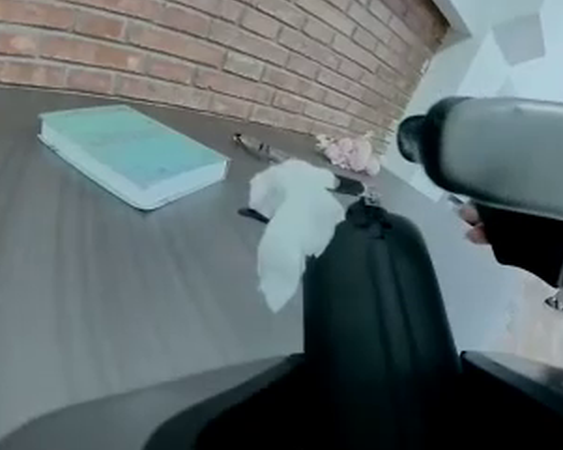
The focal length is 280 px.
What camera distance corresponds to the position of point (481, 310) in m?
0.37

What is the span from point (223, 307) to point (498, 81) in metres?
1.57

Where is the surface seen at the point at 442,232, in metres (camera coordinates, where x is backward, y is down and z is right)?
(-0.608, 0.020, 0.384)

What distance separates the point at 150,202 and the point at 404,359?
0.33 metres

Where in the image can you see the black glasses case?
[378, 344]

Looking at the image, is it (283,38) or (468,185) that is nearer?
(468,185)

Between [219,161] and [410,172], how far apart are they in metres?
0.98

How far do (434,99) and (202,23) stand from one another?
947 millimetres

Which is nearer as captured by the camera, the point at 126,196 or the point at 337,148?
the point at 126,196

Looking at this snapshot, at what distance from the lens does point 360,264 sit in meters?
0.10

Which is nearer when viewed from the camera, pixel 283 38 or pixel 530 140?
pixel 530 140

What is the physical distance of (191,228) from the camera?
342mm

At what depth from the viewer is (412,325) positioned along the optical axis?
0.297ft

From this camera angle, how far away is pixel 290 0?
2.175 ft

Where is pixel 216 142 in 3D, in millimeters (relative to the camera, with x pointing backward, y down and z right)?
(-598, -166, -139)

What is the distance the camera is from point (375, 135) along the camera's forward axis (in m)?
1.15

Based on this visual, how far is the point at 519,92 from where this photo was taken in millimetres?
1388

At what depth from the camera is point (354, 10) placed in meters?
0.75
